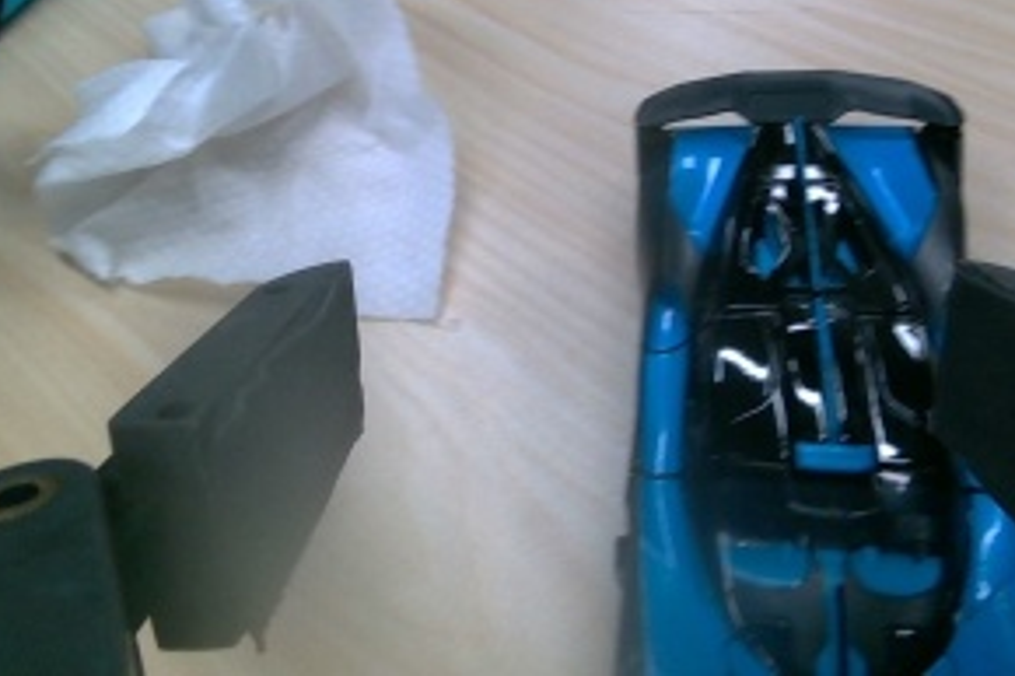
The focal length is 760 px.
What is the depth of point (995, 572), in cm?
11.4
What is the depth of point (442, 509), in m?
0.152
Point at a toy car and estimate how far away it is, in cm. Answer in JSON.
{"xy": [824, 558], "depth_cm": 11.7}
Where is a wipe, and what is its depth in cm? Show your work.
Position in the image: (250, 162)
Endpoints: (85, 83), (449, 134)
Size in pixels = √((449 − 85)² + (134 − 83)²) = 368 px
Actual size ≈ 9.8 cm
Depth = focal length × actual size ÷ size in pixels = 760 × 9.8 ÷ 368 = 20.2 cm
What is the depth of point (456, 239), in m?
0.192
